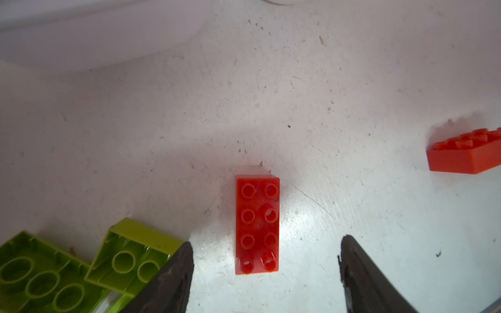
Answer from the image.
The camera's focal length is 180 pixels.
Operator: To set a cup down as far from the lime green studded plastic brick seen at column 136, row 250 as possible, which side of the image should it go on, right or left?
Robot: right
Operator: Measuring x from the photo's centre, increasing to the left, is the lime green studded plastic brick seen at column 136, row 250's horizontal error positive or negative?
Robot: positive
